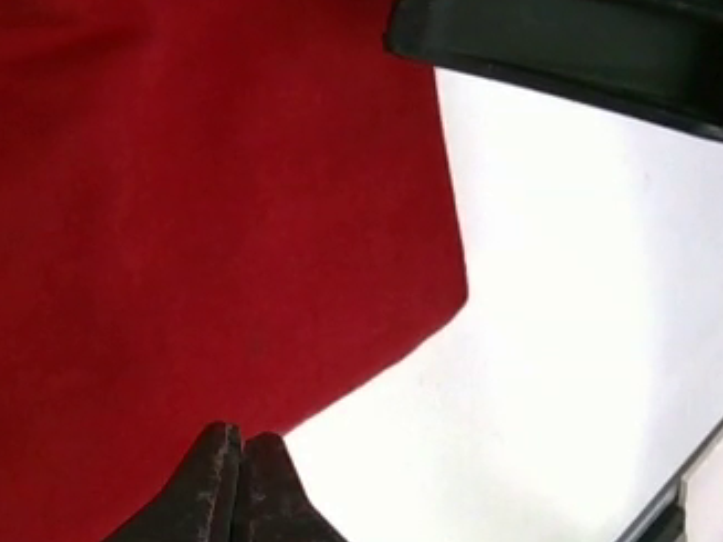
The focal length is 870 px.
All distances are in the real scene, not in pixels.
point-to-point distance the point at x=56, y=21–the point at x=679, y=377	503 mm
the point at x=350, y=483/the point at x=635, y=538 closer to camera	The point at x=350, y=483
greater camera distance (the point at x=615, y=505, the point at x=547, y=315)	The point at x=615, y=505
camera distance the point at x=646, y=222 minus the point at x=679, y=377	-93 mm
